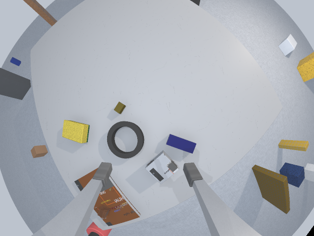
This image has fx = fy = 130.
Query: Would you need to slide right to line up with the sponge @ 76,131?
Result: No
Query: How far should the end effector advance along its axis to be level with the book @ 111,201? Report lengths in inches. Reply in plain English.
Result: Along the gripper's pointing direction, the book @ 111,201 lies ahead of the fingertips by 6.8in.
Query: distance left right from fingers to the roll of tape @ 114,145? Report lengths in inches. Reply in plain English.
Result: With respect to the gripper tips, the lateral displacement of the roll of tape @ 114,145 is 3.8in to the left.
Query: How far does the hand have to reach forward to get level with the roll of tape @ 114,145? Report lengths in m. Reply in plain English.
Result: The approach depth from the fingertips to the roll of tape @ 114,145 is about 0.229m.
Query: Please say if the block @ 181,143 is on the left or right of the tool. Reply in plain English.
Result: From the hand's current position, the block @ 181,143 is to the right.
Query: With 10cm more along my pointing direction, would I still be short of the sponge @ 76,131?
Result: Yes
